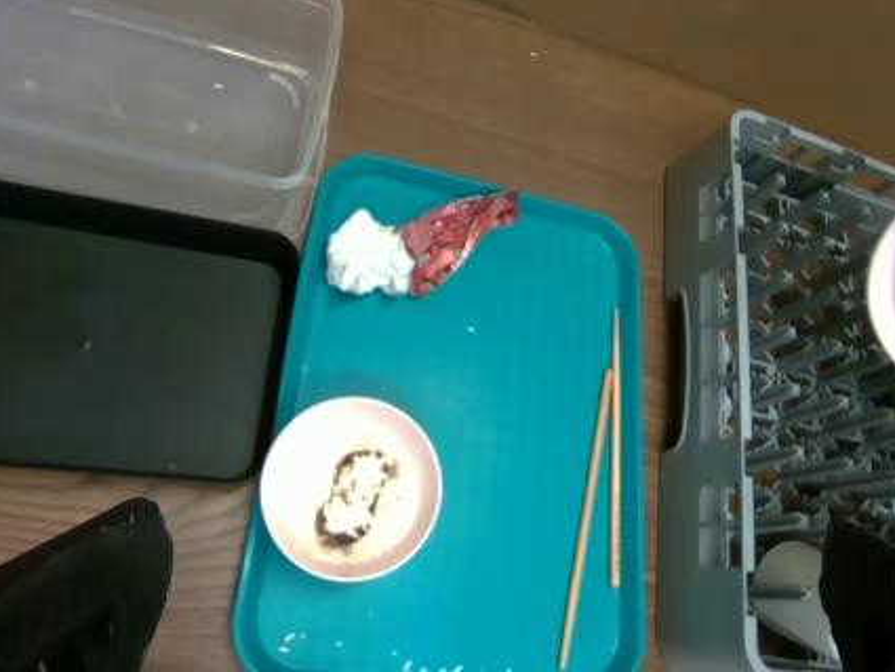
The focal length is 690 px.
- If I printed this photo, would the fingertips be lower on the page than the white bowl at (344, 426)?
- Yes.
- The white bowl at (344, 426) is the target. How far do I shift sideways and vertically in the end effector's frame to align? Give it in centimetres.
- 11.0 centimetres to the left and 22.5 centimetres down.
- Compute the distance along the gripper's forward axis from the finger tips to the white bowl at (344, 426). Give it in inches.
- 12.7 inches.
